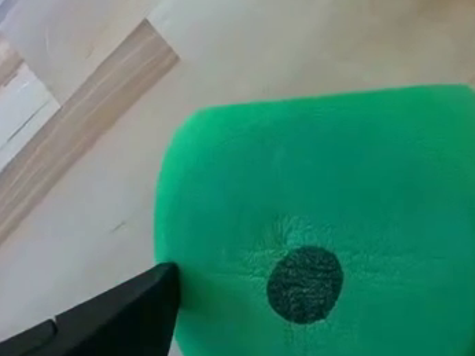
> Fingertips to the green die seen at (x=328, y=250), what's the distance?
roughly 1.3 centimeters
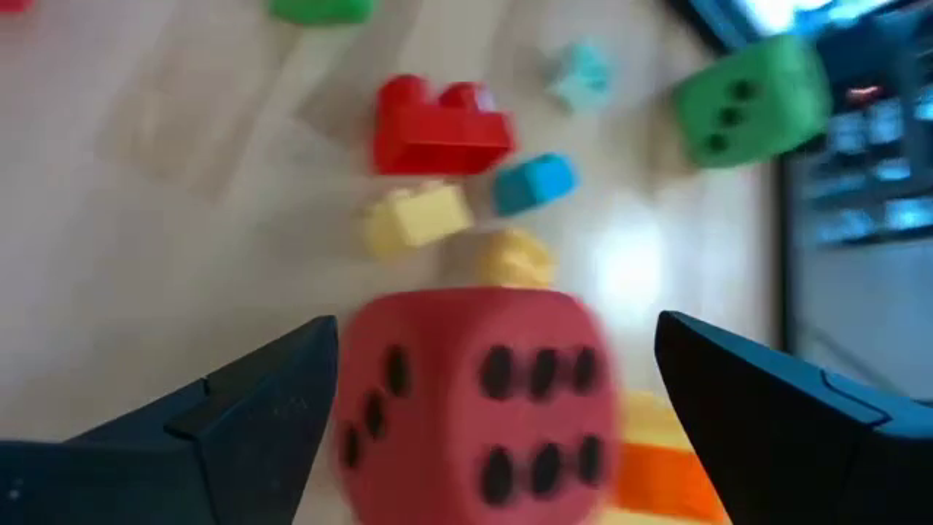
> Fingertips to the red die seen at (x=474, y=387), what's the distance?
roughly 3.3 centimeters
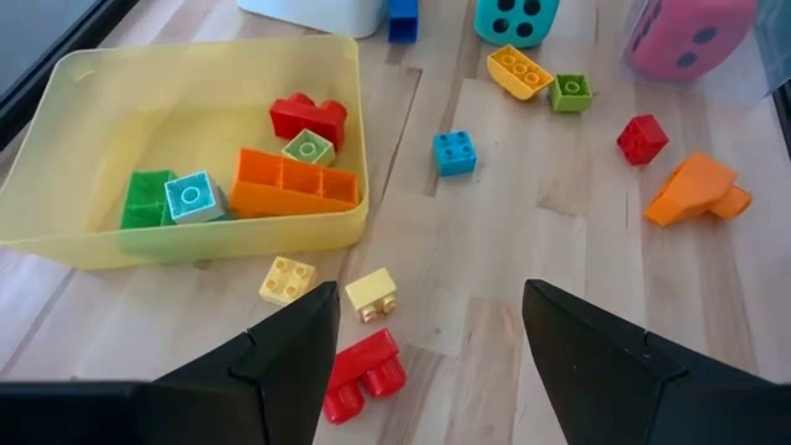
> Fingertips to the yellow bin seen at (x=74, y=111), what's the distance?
roughly 41.3 centimeters
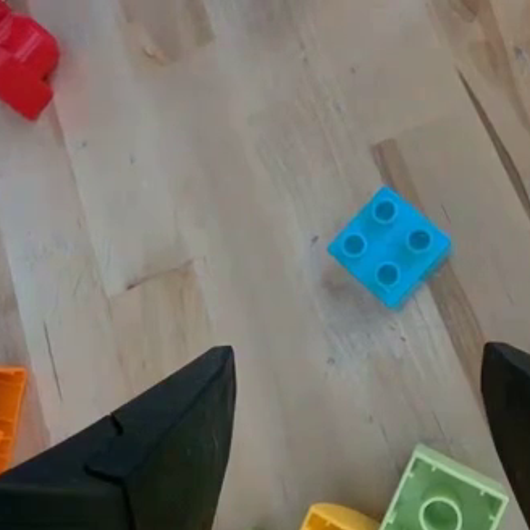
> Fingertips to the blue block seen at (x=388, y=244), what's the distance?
roughly 8.3 centimeters
